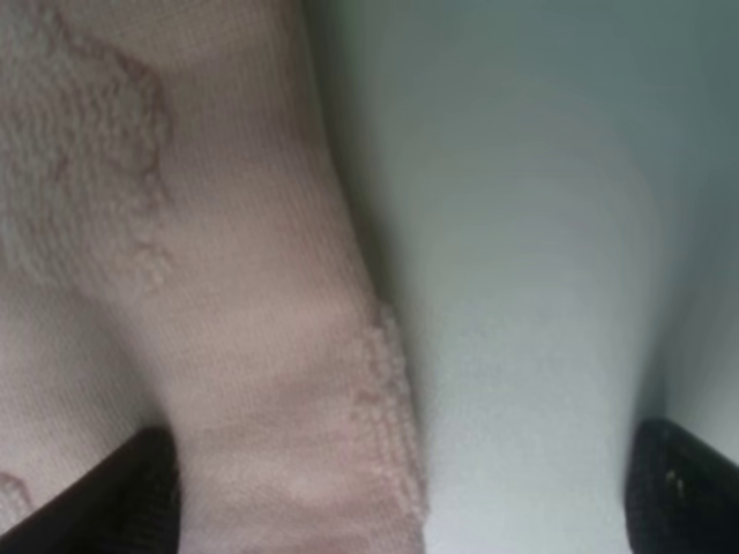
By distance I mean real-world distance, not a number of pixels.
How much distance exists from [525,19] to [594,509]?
8.2cm

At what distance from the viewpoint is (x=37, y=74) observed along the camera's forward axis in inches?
4.09

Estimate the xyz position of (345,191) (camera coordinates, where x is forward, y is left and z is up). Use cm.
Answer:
(11.0, 0.4, 1.3)

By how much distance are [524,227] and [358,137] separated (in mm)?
29

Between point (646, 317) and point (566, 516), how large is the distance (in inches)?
1.52

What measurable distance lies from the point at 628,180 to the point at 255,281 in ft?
0.194

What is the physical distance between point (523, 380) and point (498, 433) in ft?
0.035

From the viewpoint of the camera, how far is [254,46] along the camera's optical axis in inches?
3.95

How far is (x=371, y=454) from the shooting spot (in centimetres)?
11.9

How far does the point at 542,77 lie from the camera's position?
103 mm

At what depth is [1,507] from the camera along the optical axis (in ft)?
0.423

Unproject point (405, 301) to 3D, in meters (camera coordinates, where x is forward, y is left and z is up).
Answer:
(0.115, -0.006, -0.005)

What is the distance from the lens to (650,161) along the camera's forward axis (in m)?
0.105

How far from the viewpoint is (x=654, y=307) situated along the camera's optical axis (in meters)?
0.111

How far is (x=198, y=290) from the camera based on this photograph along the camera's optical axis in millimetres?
113

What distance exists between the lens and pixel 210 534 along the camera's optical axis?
0.126 m

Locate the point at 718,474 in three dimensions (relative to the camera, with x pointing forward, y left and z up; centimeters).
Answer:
(8.8, -4.3, -2.5)

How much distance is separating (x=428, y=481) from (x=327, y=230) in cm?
4.9
